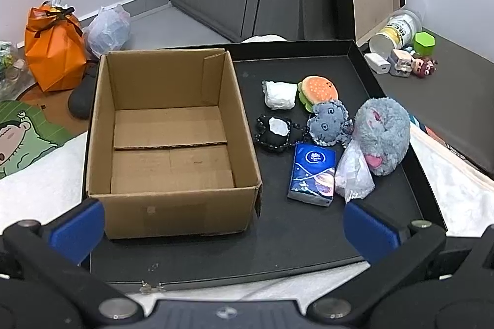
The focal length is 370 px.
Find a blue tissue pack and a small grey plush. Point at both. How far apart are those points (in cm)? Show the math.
Blue tissue pack: at (312, 173), depth ≈ 41.5 cm
Small grey plush: at (328, 123), depth ≈ 46.7 cm
Difference in the image plane ≈ 6.6 cm
Depth difference = 46.7 − 41.5 = 5.2 cm
Straight-line distance = √(difference in the image plane² + depth difference²) = √(6.6² + 5.2²) = 8.4 cm
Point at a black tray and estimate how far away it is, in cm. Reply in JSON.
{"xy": [279, 243], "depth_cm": 37.4}
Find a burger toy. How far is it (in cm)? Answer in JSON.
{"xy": [318, 90], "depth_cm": 49.3}
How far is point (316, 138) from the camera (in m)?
0.468
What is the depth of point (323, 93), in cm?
49.1
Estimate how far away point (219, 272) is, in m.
0.345
